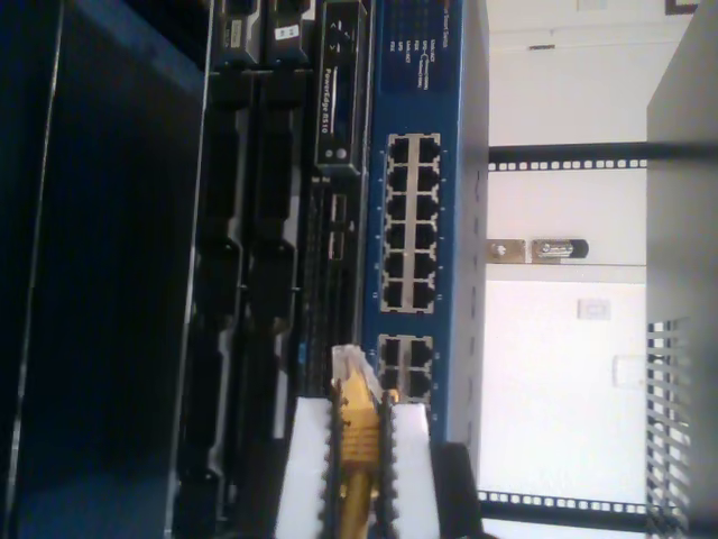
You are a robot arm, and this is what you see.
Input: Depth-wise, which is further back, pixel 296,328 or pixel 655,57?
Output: pixel 655,57
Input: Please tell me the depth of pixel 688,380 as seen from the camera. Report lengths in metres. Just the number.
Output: 0.521
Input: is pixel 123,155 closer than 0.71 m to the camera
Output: yep
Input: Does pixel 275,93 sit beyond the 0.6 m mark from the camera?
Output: nope
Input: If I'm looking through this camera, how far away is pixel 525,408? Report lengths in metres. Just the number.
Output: 1.500
